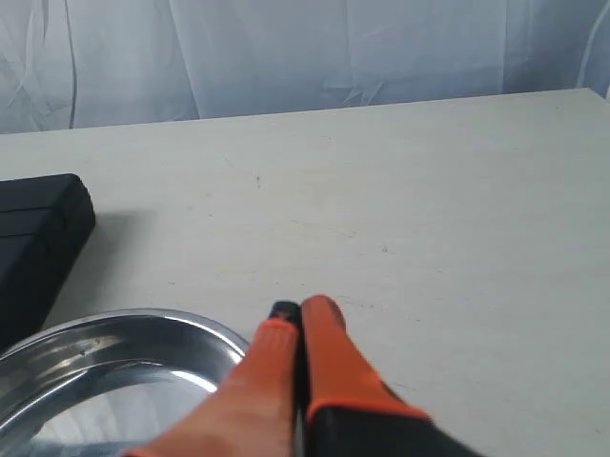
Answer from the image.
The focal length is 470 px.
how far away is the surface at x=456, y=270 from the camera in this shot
37.0 cm
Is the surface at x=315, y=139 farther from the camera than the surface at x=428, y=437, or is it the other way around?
the surface at x=315, y=139
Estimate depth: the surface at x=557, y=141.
51.7 cm
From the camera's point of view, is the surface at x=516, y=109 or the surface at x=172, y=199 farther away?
the surface at x=516, y=109
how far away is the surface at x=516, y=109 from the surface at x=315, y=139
25.4 cm
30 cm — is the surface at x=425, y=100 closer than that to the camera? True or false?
false
